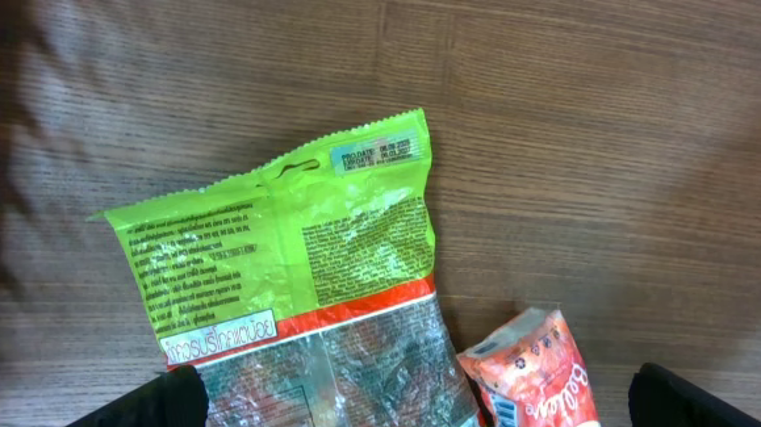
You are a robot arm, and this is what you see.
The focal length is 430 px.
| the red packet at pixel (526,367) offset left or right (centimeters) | 4.7 right |
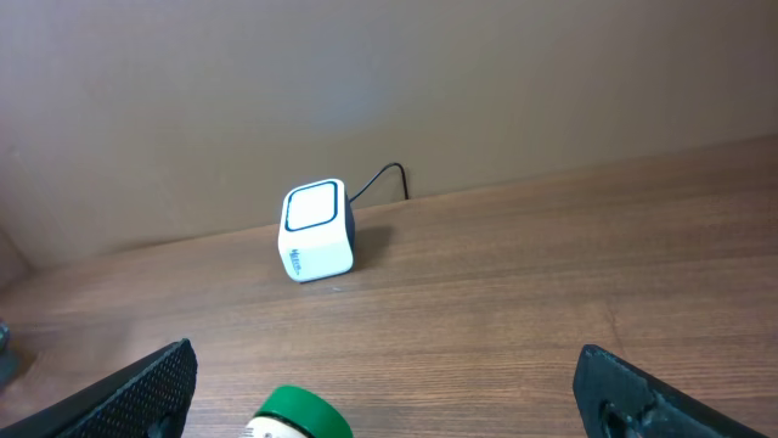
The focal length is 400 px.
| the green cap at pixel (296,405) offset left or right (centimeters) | 5.6 left |
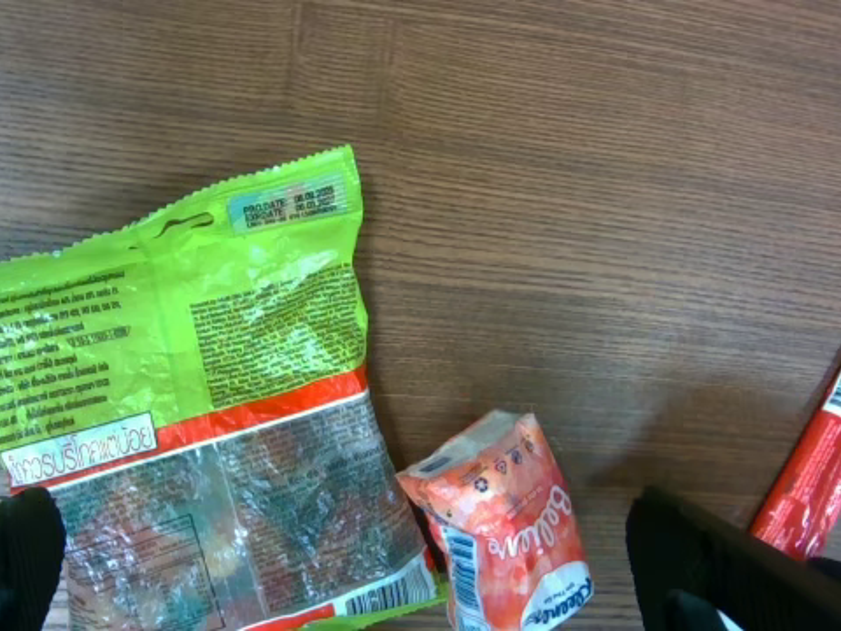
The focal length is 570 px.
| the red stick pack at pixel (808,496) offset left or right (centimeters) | 20.9 right |
